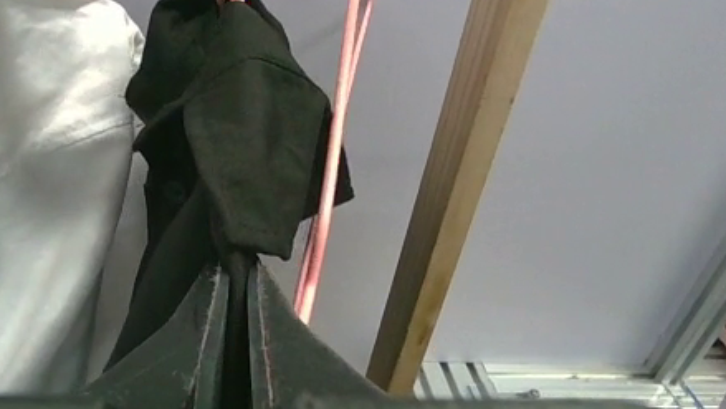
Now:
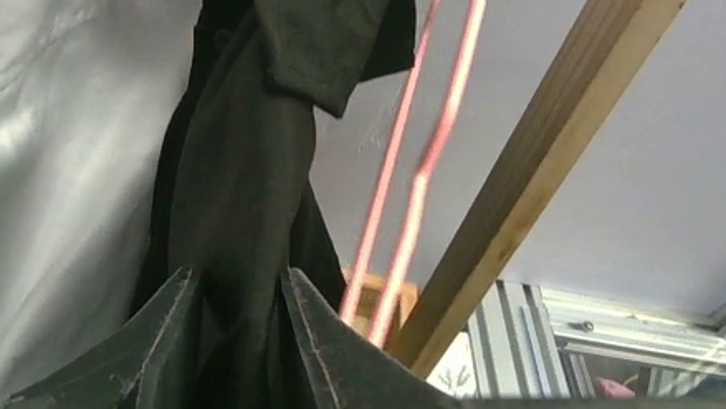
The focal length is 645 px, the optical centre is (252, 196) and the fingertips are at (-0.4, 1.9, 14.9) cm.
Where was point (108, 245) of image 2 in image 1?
[34, 387]
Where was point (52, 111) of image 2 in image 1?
out of view
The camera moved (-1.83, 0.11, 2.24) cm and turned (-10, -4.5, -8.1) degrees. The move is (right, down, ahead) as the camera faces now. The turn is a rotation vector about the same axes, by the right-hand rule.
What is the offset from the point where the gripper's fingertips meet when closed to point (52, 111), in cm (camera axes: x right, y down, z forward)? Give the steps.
In image 1: out of view, so can't triangulate
Depth by eye ~ 32.3 cm
Right of the camera = (x - centre x) * depth / focal length = (52 - 252) * 32.3 / 645 = -10.0 cm
Down from the camera = (y - centre y) * depth / focal length = (111 - 196) * 32.3 / 645 = -4.3 cm
Offset = (right, down, depth) - fingertips = (-10.0, -4.3, 32.3) - (-0.4, 1.9, 14.9) = (-9.6, -6.2, 17.4) cm
If I closed now, would that point be between the fingertips? no
